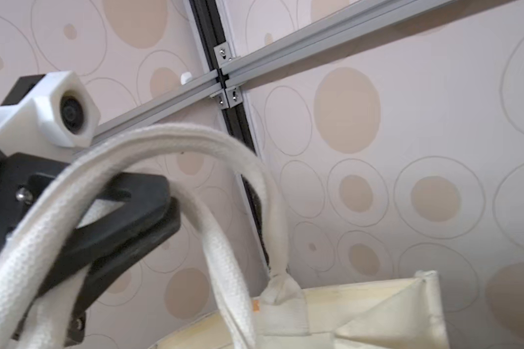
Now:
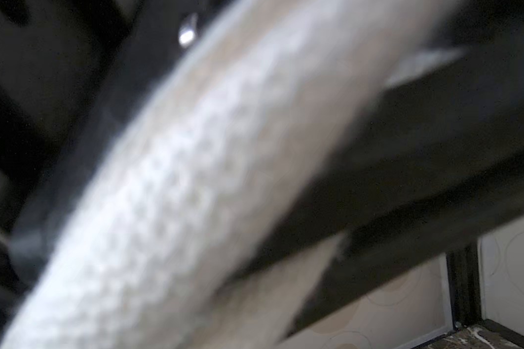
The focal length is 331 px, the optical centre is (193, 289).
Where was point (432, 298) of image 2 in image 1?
[259, 277]
